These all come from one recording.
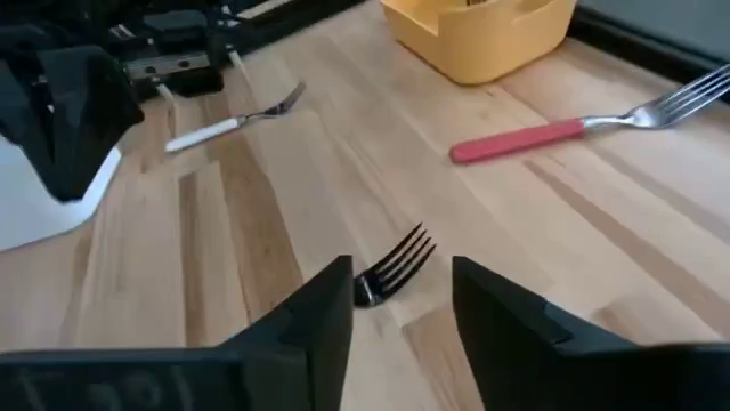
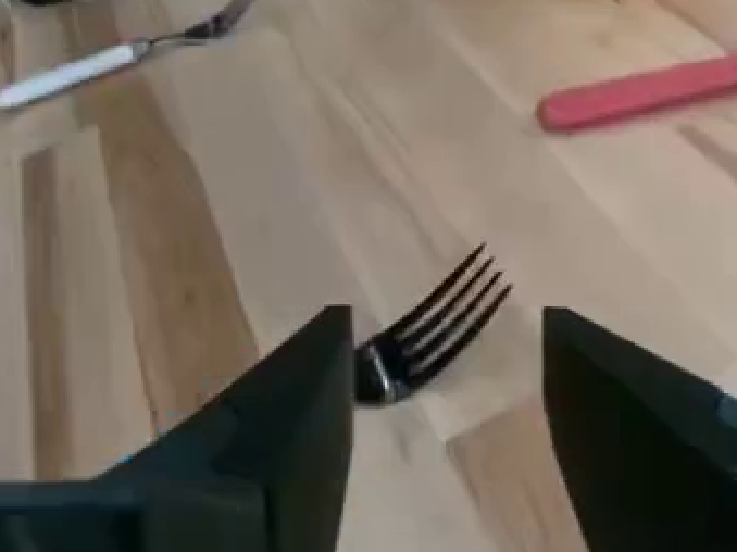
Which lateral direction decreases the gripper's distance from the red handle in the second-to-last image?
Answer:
right
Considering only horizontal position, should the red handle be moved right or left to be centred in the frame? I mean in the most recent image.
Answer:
left
